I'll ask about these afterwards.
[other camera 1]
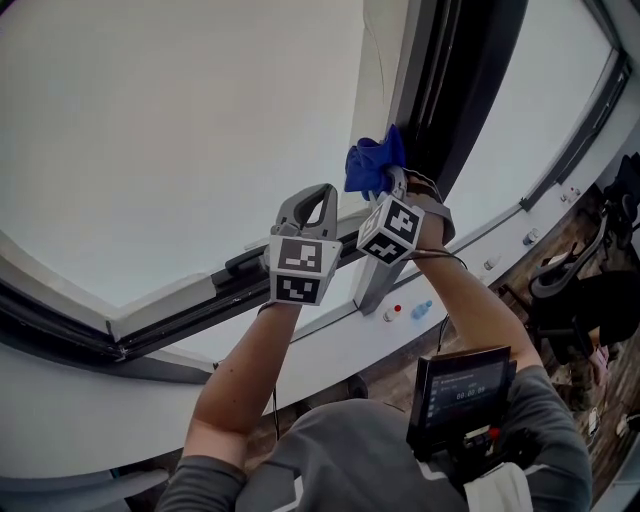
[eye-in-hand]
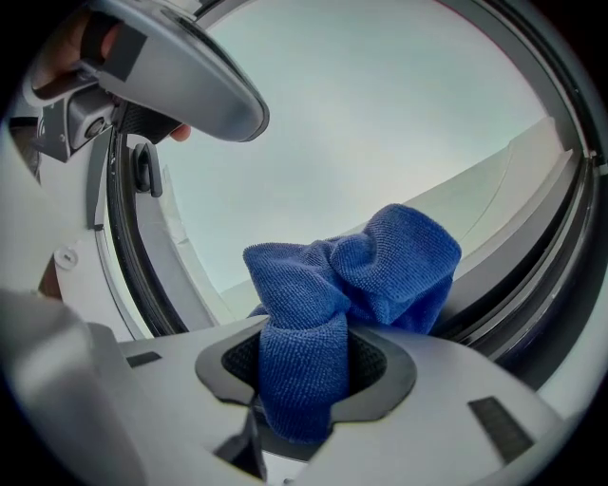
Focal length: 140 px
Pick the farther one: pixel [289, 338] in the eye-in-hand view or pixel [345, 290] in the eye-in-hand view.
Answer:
Pixel [345, 290] in the eye-in-hand view.
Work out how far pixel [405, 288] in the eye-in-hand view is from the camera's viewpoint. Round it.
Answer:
0.07 m.
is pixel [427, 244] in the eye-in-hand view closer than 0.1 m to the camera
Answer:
Yes.
